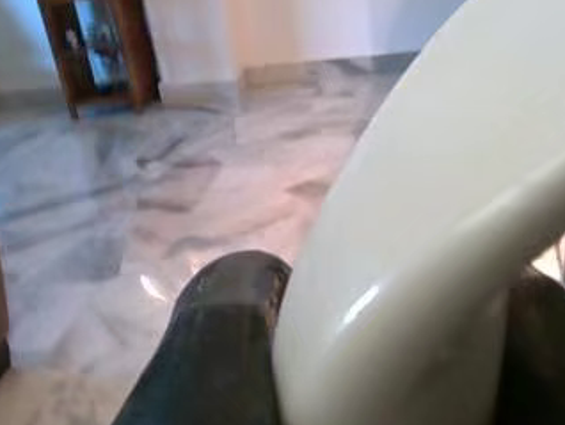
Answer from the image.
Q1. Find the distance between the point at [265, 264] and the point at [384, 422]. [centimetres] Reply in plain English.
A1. The vector from the point at [265, 264] to the point at [384, 422] has a length of 3.1 centimetres.

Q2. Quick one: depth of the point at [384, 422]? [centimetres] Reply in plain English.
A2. Looking through the camera, the point at [384, 422] is about 5.7 centimetres away.

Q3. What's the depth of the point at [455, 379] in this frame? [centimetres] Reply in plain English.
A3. The point at [455, 379] is at a depth of 5.8 centimetres.

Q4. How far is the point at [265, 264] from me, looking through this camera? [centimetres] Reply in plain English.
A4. The point at [265, 264] is at a depth of 8.4 centimetres.

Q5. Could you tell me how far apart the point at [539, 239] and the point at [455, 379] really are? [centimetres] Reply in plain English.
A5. The vector from the point at [539, 239] to the point at [455, 379] has a length of 1.3 centimetres.

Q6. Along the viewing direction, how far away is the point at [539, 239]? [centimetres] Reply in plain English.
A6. Seen from the camera, the point at [539, 239] lies at a depth of 5.7 centimetres.

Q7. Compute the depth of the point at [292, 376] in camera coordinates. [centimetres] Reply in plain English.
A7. Measured from the camera, the point at [292, 376] is 6.1 centimetres away.

